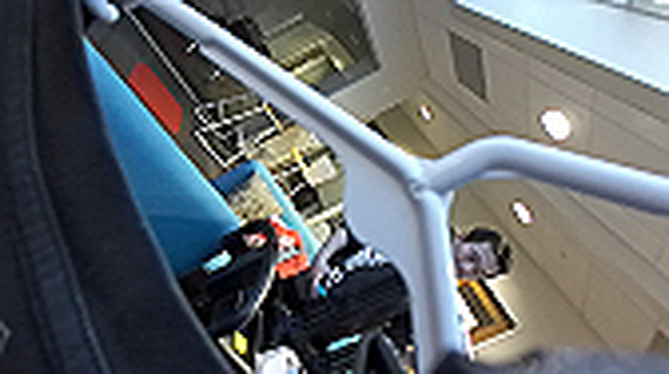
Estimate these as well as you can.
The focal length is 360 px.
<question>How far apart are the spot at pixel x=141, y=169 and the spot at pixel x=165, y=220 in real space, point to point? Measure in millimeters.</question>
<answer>178 millimeters.</answer>
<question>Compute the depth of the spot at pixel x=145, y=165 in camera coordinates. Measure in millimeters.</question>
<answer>1058 millimeters.</answer>
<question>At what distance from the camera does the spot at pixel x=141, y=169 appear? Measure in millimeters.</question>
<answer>1052 millimeters.</answer>
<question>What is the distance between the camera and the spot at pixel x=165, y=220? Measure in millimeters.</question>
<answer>1125 millimeters.</answer>
